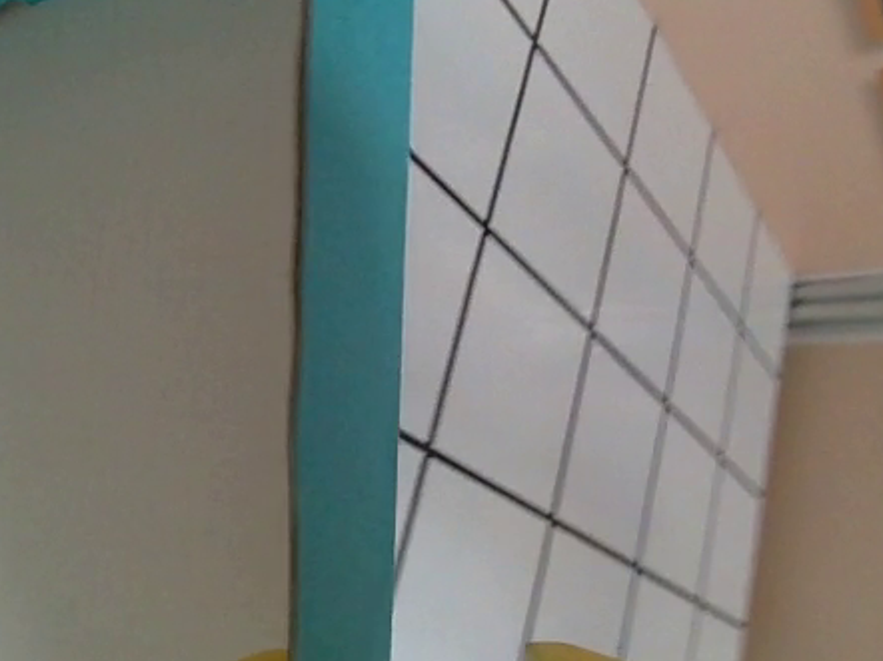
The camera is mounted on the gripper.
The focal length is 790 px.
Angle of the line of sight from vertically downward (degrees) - 51°
